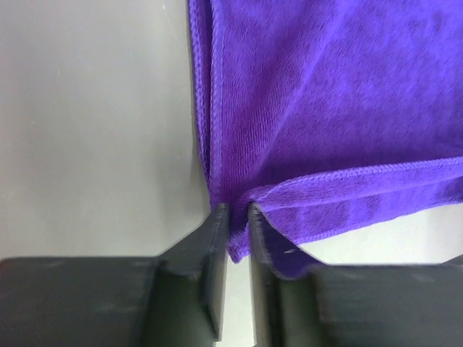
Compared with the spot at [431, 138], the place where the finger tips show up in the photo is lower.
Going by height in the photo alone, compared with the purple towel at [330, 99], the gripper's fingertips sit lower.
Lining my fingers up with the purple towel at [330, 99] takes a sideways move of 0.062 m to the right.
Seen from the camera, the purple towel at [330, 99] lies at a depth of 0.188 m.
